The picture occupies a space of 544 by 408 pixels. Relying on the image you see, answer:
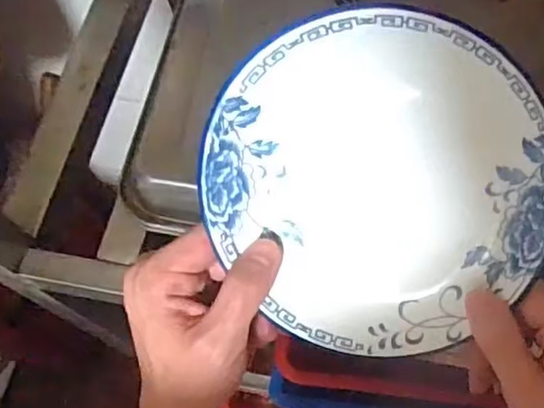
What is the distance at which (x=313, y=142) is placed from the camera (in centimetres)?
29.2

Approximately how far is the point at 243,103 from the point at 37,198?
0.33m

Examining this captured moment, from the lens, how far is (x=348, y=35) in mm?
259

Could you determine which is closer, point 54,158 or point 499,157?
point 499,157

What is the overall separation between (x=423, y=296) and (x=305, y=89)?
117 mm

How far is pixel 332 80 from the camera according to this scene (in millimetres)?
273

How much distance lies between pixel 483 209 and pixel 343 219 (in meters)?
0.07

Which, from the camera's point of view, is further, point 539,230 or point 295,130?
point 295,130

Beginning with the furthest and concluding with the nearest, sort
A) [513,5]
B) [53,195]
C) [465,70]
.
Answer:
[53,195], [513,5], [465,70]

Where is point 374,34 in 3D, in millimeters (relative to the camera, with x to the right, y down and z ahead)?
(43, -70, 256)

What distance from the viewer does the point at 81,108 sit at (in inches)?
23.82

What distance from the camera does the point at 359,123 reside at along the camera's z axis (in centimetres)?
28.4

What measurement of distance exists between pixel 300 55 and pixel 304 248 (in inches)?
3.72

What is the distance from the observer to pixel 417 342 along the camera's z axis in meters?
0.29

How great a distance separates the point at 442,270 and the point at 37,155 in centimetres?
40.9

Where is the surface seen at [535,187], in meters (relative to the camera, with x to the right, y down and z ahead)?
(0.120, -0.008, 0.261)

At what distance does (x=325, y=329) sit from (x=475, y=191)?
10.4cm

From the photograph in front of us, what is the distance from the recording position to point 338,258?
0.31 meters

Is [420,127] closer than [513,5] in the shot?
Yes

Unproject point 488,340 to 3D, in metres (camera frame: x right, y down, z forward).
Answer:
(0.104, 0.065, 0.272)

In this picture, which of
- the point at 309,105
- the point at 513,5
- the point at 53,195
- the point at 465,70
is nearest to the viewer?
the point at 465,70

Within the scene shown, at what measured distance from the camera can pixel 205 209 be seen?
29.4 centimetres

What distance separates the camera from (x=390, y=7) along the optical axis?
0.25 metres
